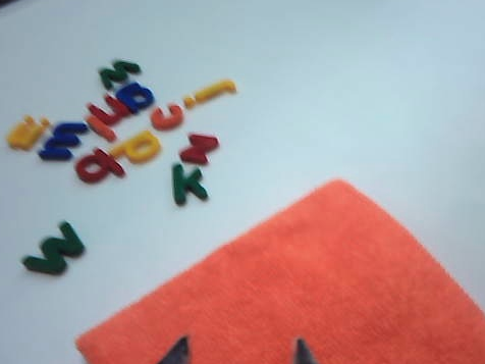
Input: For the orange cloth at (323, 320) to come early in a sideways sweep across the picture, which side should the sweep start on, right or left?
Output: right
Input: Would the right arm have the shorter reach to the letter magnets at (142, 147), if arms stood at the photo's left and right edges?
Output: no
